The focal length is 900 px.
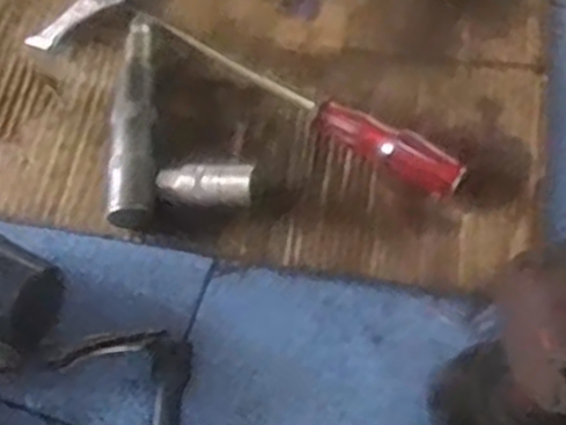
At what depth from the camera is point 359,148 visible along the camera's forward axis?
1.950ft

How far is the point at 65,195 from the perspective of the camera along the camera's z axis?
600 millimetres

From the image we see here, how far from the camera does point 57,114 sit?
0.63 m

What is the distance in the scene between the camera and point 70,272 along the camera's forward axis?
57.2cm

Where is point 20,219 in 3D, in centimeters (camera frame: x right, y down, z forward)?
(-17.6, 0.5, 59.1)

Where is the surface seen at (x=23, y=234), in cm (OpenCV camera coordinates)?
(-17.2, 1.5, 58.5)

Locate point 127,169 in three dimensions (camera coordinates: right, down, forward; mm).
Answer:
(-101, -28, 576)

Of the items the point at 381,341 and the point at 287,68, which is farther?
the point at 287,68

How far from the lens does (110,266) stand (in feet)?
1.89

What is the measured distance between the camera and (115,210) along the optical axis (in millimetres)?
565

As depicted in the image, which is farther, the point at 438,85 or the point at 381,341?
the point at 438,85

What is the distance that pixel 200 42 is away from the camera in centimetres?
64.2

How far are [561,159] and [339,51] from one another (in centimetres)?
17.0

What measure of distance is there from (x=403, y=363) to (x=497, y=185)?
0.14 metres

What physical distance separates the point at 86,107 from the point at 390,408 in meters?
0.29

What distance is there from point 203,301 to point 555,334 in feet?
0.97

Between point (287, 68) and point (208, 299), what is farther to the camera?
point (287, 68)

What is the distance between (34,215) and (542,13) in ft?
1.28

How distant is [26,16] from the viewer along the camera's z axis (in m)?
0.67

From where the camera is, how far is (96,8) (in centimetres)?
65.5

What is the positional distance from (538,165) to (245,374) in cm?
24.0
